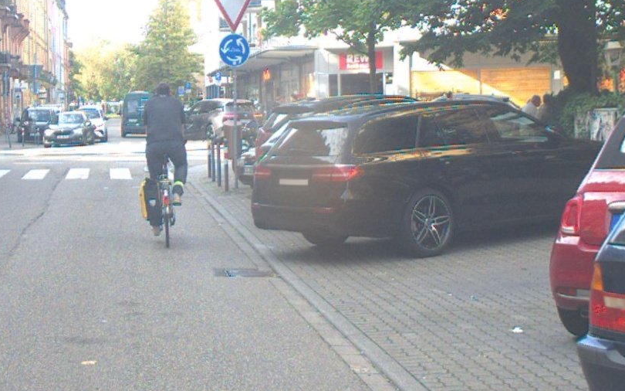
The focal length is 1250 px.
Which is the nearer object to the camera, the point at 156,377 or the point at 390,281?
the point at 156,377

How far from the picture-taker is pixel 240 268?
1248cm

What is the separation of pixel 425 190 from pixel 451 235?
0.50m

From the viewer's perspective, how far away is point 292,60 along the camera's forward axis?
5627 centimetres

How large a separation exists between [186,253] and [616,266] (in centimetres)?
912

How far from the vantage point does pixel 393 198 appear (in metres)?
12.5

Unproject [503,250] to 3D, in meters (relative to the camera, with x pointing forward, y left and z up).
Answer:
(12.97, -1.91, -0.52)

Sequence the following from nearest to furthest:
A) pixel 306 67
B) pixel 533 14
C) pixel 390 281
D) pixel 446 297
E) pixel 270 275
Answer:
pixel 446 297 → pixel 390 281 → pixel 270 275 → pixel 533 14 → pixel 306 67

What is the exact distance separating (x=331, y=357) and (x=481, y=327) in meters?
1.36

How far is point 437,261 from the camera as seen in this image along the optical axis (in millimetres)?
12401

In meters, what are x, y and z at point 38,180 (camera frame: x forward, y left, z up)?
(26.68, 5.93, 0.30)

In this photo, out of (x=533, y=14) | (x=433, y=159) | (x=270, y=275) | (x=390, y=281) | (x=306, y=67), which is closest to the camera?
(x=390, y=281)

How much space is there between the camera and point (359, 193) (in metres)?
12.4

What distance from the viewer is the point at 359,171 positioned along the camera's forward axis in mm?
12412

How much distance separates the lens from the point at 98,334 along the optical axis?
28.3 ft

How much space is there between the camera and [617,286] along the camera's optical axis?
196 inches

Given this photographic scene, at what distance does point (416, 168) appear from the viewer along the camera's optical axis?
12864 mm

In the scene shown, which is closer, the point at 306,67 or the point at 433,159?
the point at 433,159

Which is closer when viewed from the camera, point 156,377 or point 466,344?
point 156,377

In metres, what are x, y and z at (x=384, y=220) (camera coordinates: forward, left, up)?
(12.44, -0.70, -0.23)

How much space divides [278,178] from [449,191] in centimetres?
180

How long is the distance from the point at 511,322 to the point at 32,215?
1086 centimetres

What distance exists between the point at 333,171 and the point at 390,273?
3.96 feet
